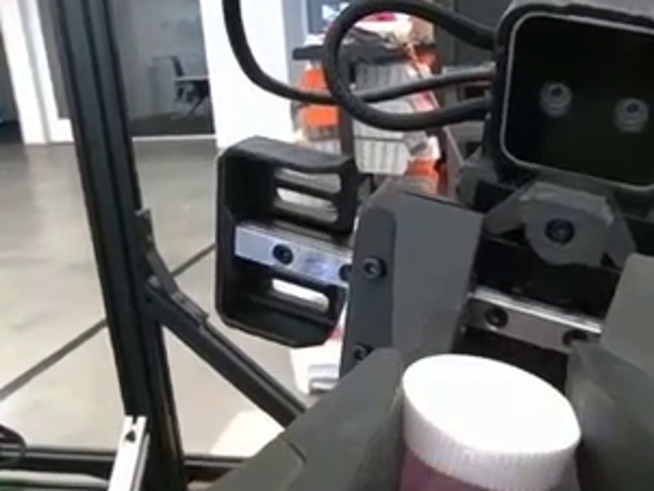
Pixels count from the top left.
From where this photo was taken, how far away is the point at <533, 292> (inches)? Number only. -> 7
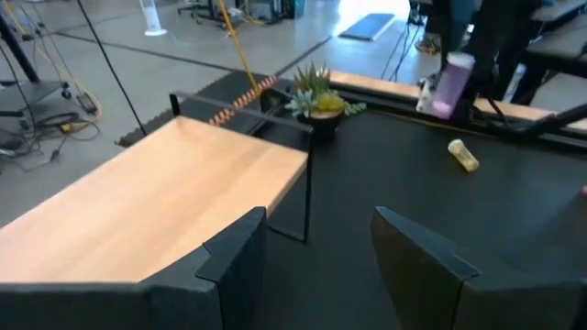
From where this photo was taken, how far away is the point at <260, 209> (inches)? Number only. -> 4
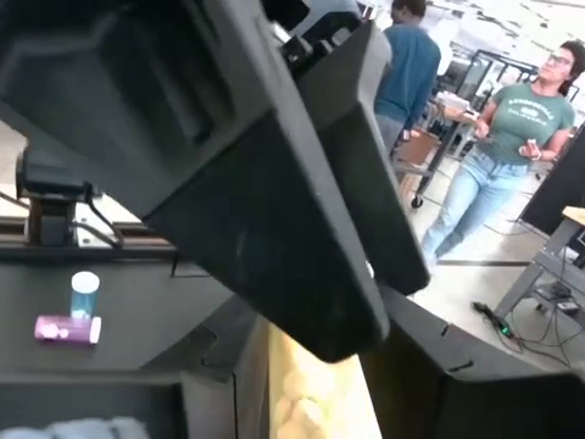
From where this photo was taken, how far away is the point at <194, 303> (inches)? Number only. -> 21
